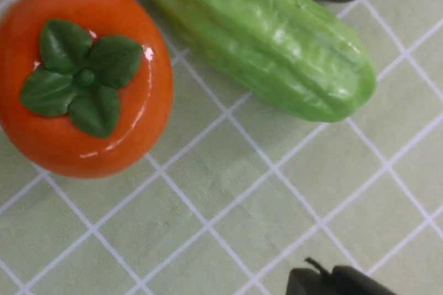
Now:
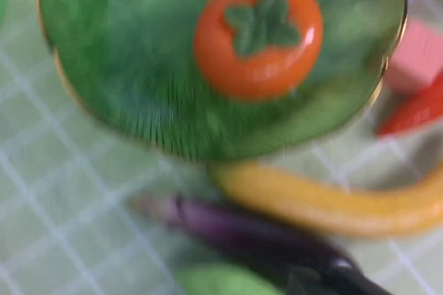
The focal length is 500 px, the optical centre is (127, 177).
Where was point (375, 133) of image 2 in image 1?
out of view
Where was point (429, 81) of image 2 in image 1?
out of view
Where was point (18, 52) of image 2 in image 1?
out of view
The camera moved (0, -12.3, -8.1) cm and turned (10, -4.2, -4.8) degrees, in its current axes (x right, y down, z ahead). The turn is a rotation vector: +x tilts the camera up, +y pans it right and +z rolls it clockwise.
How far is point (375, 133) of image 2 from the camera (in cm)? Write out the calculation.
Match in image 1: out of view, so can't triangulate
Estimated depth ≈ 37.6 cm
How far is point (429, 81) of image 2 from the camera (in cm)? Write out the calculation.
Match in image 1: out of view, so can't triangulate
Estimated depth ≈ 34.4 cm
